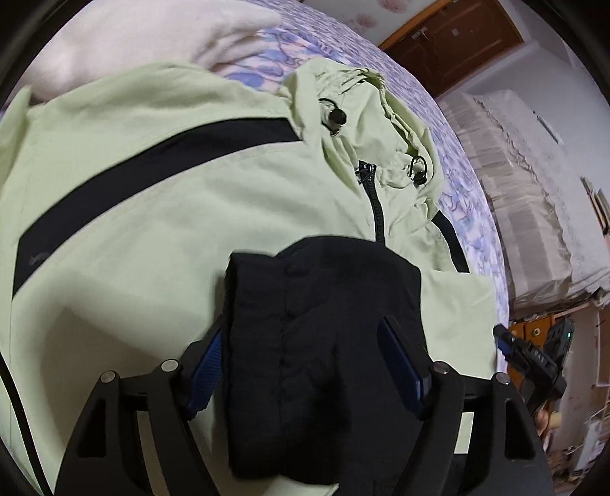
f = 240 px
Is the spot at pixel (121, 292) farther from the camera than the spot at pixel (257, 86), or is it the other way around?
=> the spot at pixel (257, 86)
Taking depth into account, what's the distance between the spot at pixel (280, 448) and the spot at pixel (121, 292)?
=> roughly 10.0 cm
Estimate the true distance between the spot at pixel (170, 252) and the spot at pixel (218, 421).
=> roughly 8.4 cm
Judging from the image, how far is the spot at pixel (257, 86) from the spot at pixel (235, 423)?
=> roughly 27.0 cm
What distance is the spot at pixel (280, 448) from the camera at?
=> roughly 8.3 cm
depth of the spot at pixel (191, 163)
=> roughly 11.1 cm
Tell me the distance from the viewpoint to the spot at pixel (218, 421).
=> roughly 8.8 cm
